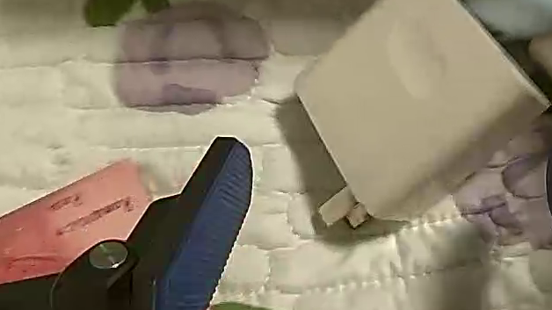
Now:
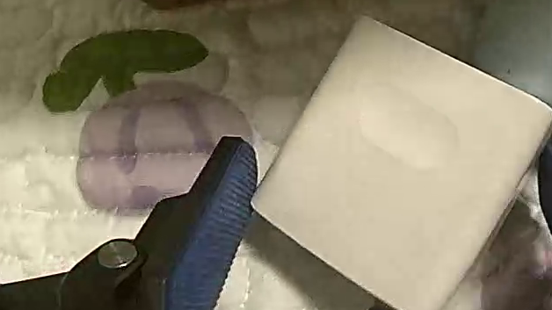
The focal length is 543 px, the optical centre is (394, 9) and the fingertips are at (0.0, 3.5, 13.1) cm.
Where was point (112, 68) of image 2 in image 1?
out of view
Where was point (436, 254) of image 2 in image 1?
[421, 164]
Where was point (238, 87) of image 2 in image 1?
[258, 8]
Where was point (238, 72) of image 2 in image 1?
out of view
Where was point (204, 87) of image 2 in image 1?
[230, 7]
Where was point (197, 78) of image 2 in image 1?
[224, 0]
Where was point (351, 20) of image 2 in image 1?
out of view
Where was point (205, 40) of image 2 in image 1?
out of view
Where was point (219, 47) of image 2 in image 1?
out of view
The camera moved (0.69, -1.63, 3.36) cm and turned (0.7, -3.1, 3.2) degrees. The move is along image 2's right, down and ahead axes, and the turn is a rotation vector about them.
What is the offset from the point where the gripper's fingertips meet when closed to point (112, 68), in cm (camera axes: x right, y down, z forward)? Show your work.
In image 1: out of view, so can't triangulate
Estimated depth ≈ 13.9 cm
Right of the camera ≈ -8.1 cm
Down from the camera ≈ 1.7 cm
Offset = (right, down, depth) − fingertips = (-8.1, 1.7, 13.9) − (0.0, 3.5, 13.1) = (-8.1, -1.8, 0.8) cm
Between the fingers? no
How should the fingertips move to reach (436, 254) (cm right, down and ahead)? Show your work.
In image 1: (421, 164)
Lens distortion: too large to triangulate
Estimated depth ≈ 9.6 cm
Right of the camera ≈ 0.8 cm
Down from the camera ≈ 4.7 cm
Offset = (right, down, depth) − fingertips = (0.8, 4.7, 9.6) − (0.0, 3.5, 13.1) = (0.8, 1.2, -3.5) cm
Between the fingers? maybe
